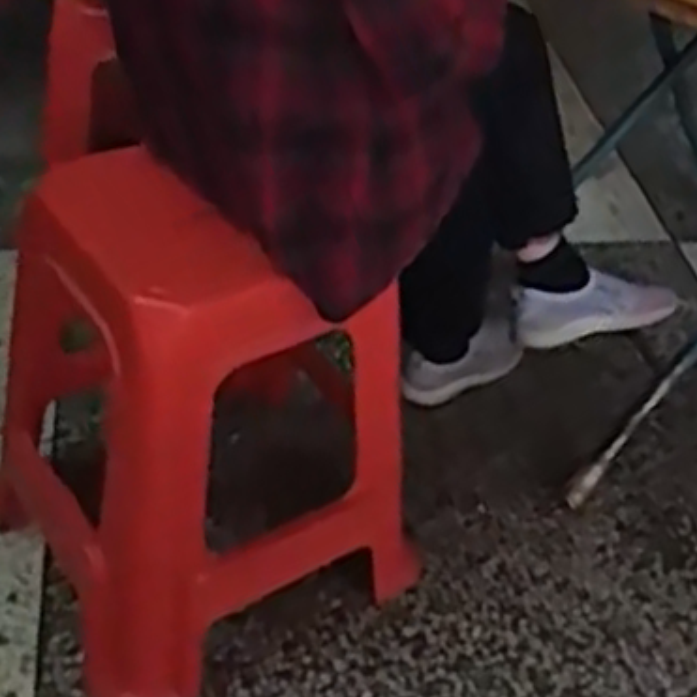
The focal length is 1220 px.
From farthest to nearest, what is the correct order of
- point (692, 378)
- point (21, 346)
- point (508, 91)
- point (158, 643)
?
1. point (692, 378)
2. point (21, 346)
3. point (508, 91)
4. point (158, 643)

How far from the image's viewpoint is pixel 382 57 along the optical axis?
98.6 cm

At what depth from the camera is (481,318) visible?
1.683m

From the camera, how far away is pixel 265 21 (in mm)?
922

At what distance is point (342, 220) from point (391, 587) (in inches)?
20.83

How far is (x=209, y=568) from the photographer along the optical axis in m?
1.294

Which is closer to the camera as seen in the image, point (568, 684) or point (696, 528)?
point (568, 684)

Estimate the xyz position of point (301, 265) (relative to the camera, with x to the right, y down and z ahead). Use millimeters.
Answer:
(-44, -79, 1149)

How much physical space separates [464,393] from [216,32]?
893 millimetres

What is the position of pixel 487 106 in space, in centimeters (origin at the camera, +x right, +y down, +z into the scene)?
(17.0, -29.6, 146.1)

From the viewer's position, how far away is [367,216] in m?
1.124

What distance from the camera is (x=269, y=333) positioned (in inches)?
44.83

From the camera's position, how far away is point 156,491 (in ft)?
4.128

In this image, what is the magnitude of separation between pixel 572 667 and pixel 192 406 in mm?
552

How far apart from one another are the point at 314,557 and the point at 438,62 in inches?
22.75

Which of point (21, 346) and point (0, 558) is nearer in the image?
point (0, 558)

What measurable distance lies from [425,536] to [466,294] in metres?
0.328

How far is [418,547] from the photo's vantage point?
1.531 metres

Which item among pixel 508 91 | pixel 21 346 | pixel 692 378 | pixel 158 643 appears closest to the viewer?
pixel 158 643

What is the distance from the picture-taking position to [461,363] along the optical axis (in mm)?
1697

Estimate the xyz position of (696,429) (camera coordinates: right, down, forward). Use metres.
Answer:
(0.496, 0.114, 1.734)

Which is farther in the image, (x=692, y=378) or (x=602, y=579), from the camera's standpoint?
(x=692, y=378)

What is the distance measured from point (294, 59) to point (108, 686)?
0.719 meters
